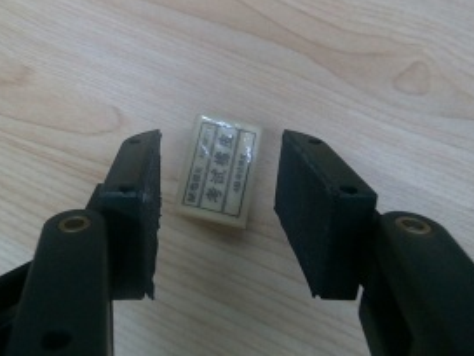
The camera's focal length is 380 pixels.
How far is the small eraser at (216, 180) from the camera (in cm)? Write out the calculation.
Physical size ~ 3.2 cm
Endpoints: (209, 219), (229, 120)
Size in pixels = sqrt((229 - 209)**2 + (219 - 120)**2) = 101 px
Depth = focal length * physical size / size in pixels = 380 * 3.2 / 101 = 12.0 cm
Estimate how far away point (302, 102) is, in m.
0.135
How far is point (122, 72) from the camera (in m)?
0.142
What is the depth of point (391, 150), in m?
0.129
